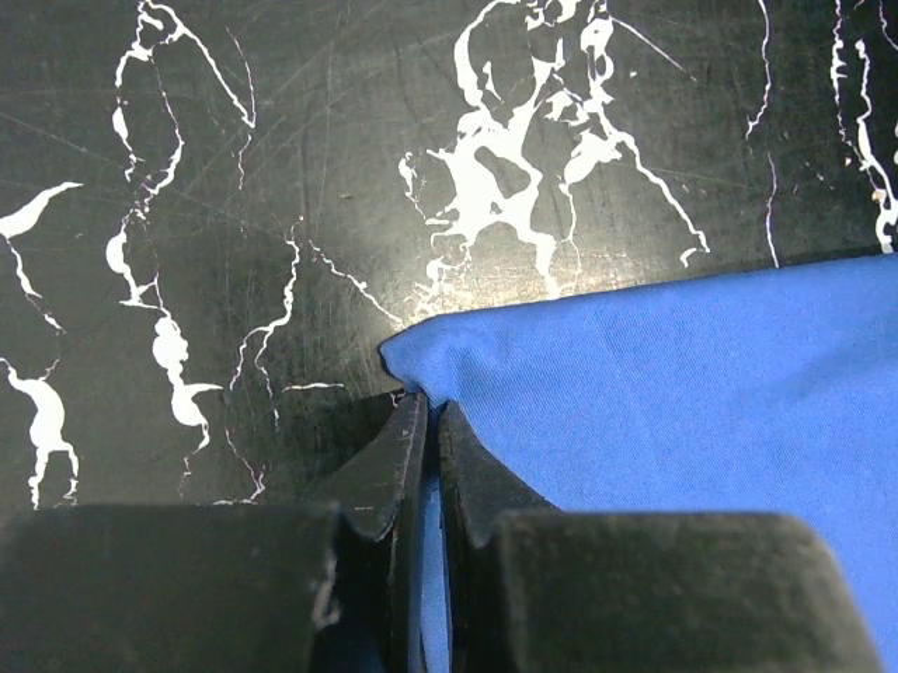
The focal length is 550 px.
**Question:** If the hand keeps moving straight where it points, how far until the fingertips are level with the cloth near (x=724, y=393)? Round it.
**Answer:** 0.01 m

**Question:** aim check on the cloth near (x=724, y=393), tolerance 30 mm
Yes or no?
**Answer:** no

